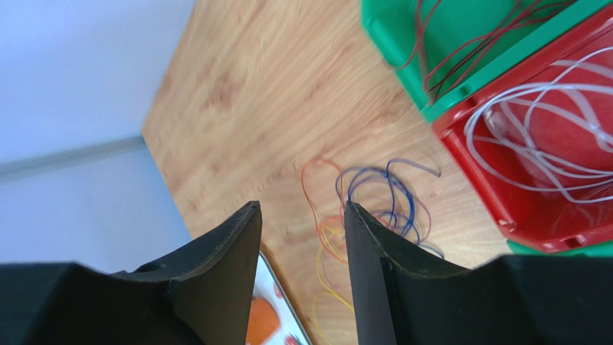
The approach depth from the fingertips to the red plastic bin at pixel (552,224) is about 3 centimeters.
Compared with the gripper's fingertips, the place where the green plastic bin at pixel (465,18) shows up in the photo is higher.
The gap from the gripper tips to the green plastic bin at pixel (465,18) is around 24 centimeters.
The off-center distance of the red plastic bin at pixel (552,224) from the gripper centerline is 18 centimeters to the right.
